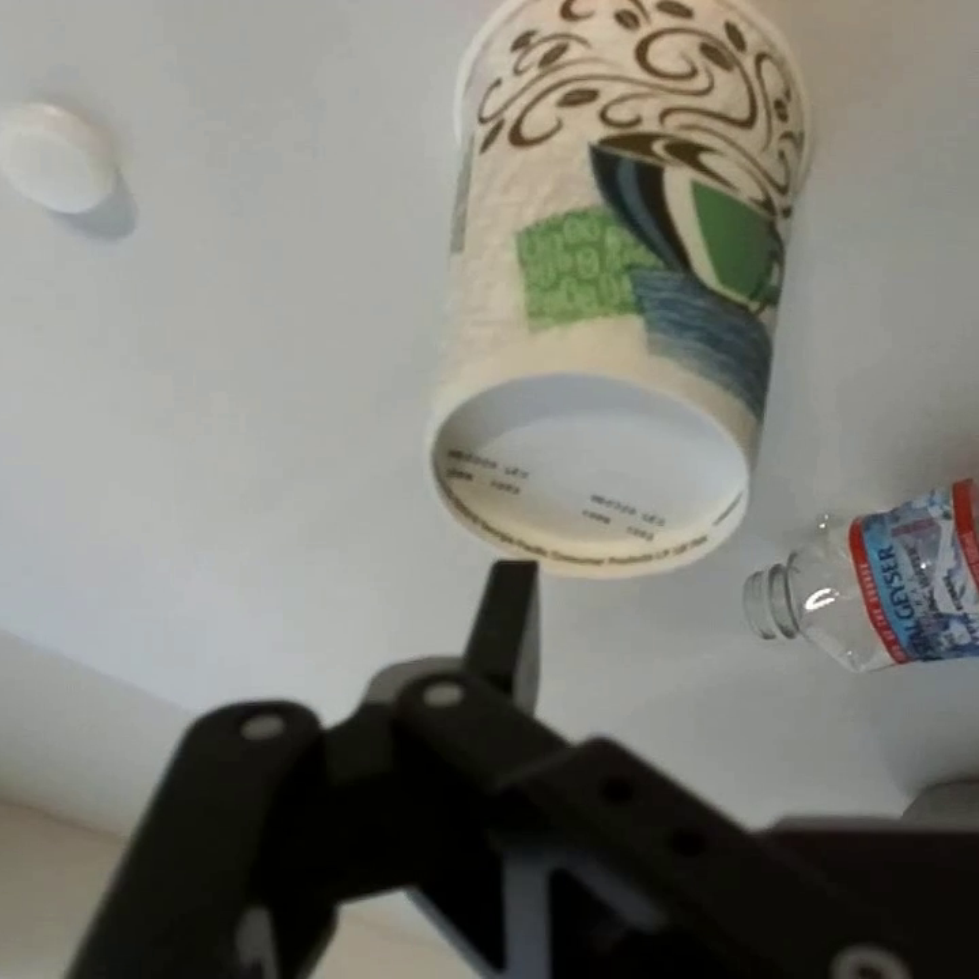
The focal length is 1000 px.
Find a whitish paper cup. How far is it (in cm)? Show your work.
Pixel: (630, 97)
Opposite edges: (452, 271), (778, 299)
Size in pixels = √((778 - 452)² + (299 - 271)²) = 327 px
Physical size ≈ 6.2 cm
Depth = focal length × physical size / size in pixels = 1000 × 6.2 / 327 = 19.0 cm
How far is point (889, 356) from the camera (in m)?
0.302
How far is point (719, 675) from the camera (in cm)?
46.2
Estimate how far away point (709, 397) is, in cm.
16.5
